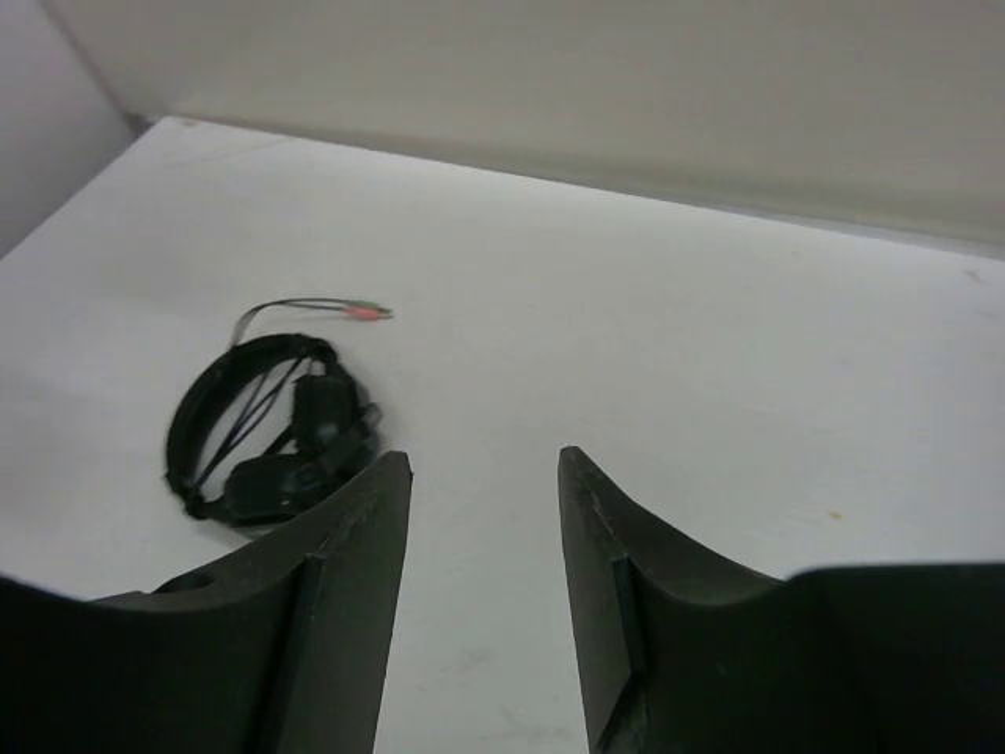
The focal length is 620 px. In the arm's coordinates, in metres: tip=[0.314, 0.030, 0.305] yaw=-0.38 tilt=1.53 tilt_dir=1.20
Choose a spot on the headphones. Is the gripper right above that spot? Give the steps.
Headphones: at (270, 487)
Where the gripper would land: (574, 700)
Offset right in the image ≈ -0.192 m
Offset up in the image ≈ 0.124 m
Image right, in the arm's axes = (cos(yaw), sin(yaw)) = (cos(-0.38), sin(-0.38)) = (0.929, -0.371)
Image up, in the arm's axes = (-sin(yaw), cos(yaw)) = (0.371, 0.929)
Move = offset right * image right + offset up * image up = -0.192 * (0.929, -0.371) + 0.124 * (0.371, 0.929) = (-0.132, 0.186) m
Target = tip + move = (0.314, 0.030) + (-0.132, 0.186) = (0.182, 0.216) m
Length of the move = sqrt((-0.132)^2 + 0.186^2) = 0.228 m
Lined up (within 0.02 m)? 0.228 >= 0.02, so no
